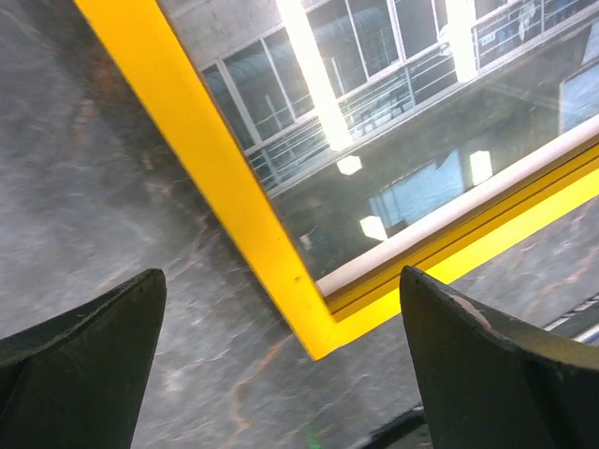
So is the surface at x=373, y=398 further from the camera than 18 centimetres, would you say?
yes
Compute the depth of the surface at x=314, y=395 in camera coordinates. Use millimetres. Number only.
286
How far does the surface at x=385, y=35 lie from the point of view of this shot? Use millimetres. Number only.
170
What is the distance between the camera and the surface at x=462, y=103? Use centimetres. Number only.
20.1
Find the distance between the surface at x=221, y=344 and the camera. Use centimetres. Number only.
22.9
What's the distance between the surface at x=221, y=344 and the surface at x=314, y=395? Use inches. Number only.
3.7
